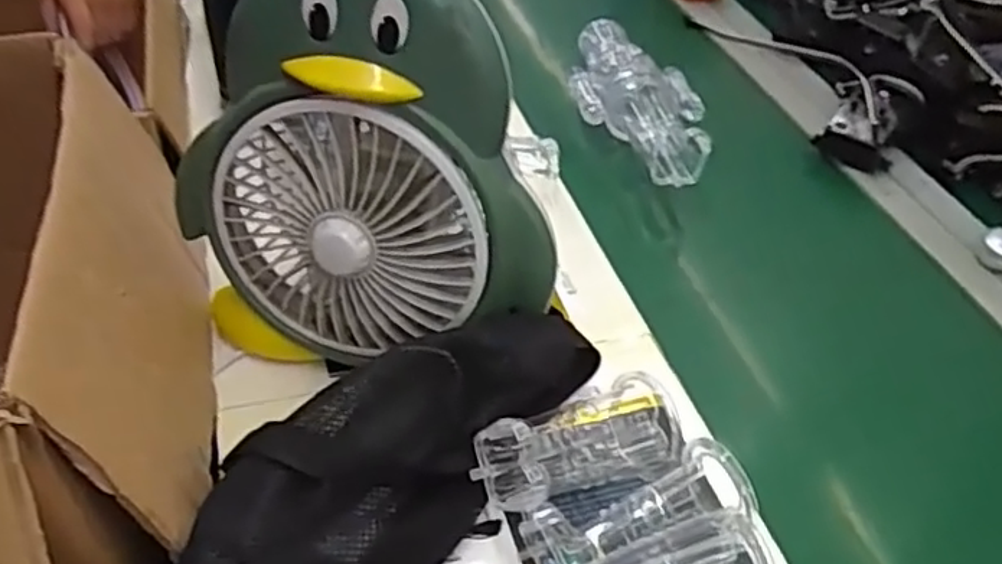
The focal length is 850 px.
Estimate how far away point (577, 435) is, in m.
0.51
